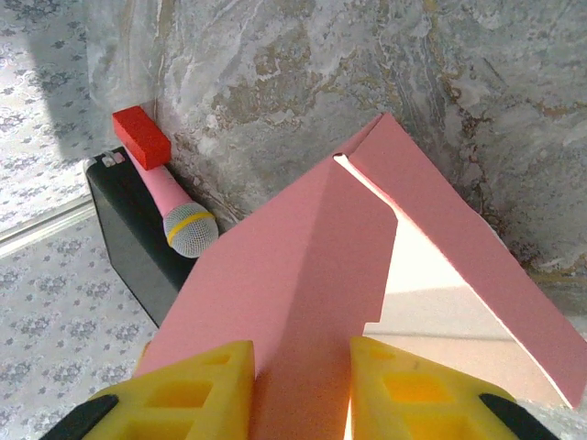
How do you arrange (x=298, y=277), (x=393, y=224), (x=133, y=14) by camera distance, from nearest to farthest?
(x=298, y=277), (x=393, y=224), (x=133, y=14)

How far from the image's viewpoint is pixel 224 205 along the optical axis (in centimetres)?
34.9

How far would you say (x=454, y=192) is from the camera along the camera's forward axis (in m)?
0.129

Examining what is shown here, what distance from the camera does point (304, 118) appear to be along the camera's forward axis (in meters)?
0.214

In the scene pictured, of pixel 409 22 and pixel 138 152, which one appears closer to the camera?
pixel 409 22

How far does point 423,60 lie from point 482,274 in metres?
0.090

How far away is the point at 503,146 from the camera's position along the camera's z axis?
0.142 metres

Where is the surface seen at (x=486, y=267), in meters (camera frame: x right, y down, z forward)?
(0.067, 0.016, 0.125)

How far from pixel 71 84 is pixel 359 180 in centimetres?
52.1

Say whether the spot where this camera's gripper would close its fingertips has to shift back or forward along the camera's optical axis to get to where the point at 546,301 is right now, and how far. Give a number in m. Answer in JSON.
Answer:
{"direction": "forward", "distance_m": 0.043}

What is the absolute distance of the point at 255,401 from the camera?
7.9cm

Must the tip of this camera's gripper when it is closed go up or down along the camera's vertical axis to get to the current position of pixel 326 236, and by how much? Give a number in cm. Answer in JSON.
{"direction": "up", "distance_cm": 3.1}

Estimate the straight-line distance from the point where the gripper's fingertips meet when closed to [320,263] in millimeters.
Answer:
25

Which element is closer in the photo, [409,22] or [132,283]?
[409,22]

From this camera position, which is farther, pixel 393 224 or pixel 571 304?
pixel 571 304

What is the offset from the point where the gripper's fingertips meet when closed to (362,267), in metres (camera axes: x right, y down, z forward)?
(0.019, -0.022, 0.013)

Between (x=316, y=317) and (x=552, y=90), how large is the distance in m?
0.112

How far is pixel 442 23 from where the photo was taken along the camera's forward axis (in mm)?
136

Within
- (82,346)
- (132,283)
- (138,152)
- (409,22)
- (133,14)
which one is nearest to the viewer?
(409,22)

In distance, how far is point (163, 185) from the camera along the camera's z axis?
1.210 feet

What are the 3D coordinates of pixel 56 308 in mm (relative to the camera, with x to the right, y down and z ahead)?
(-504, 186, 749)

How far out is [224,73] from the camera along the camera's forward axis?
0.247 m

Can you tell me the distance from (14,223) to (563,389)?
0.899 metres

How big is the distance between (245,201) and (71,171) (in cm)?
54.0

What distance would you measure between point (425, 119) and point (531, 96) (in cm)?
4.2

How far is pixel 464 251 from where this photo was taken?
0.122m

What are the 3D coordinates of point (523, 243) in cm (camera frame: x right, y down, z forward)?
(10.0, 1.0, 15.5)
